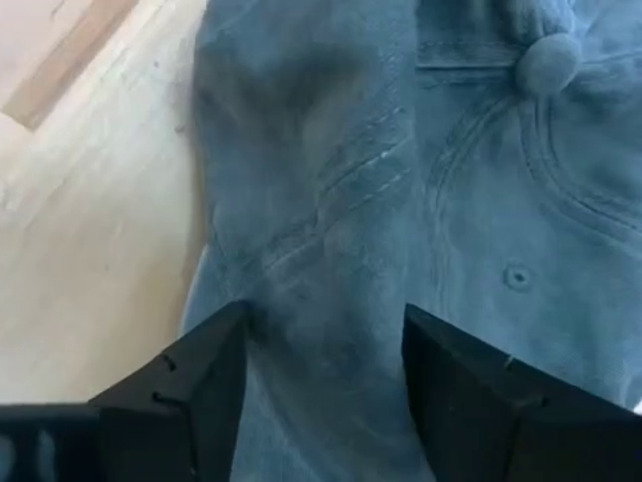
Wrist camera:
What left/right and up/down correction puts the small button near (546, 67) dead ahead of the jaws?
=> 5.7 cm right and 6.1 cm up in the gripper frame.
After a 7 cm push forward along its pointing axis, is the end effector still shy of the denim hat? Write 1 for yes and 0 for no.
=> 0
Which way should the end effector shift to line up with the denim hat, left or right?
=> The denim hat? right.
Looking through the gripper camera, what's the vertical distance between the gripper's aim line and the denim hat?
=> 4.0 cm up relative to the gripper axis.
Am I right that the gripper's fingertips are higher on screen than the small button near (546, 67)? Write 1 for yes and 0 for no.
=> 0.
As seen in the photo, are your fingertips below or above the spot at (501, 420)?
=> In the photo, the fingertips are above the spot at (501, 420).
